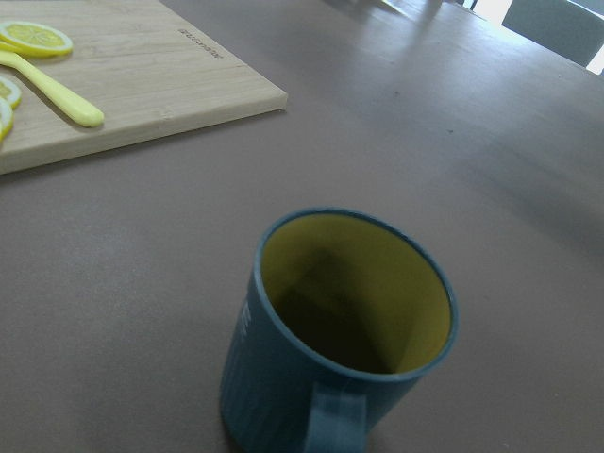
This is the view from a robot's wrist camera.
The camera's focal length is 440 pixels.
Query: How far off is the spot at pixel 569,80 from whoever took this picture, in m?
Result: 0.92 m
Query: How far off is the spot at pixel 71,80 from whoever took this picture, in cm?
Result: 35 cm
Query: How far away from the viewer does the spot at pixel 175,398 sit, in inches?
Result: 8 in
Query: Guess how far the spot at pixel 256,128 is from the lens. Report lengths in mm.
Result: 415 mm
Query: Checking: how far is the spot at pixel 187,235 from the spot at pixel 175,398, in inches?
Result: 4 in
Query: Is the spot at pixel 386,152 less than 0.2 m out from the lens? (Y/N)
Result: N
